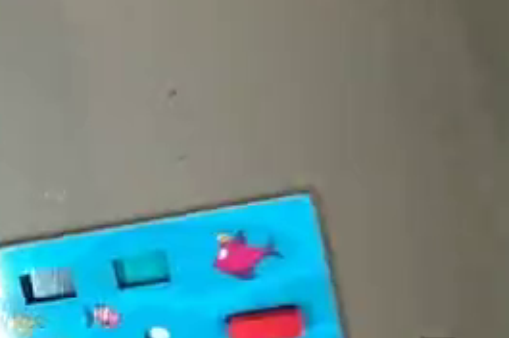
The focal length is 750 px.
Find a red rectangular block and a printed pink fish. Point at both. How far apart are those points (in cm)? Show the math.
Red rectangular block: at (258, 327), depth ~ 32.7 cm
Printed pink fish: at (237, 260), depth ~ 32.6 cm
Offset in the image plane ~ 3.1 cm
Depth offset = 32.7 - 32.6 = 0.1 cm
Distance = sqrt(offset in the image plane**2 + depth offset**2) = sqrt(3.1**2 + 0.1**2) = 3.1 cm
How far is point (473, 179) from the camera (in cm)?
31.4
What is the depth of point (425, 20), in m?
0.311
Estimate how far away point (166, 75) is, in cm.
32.5
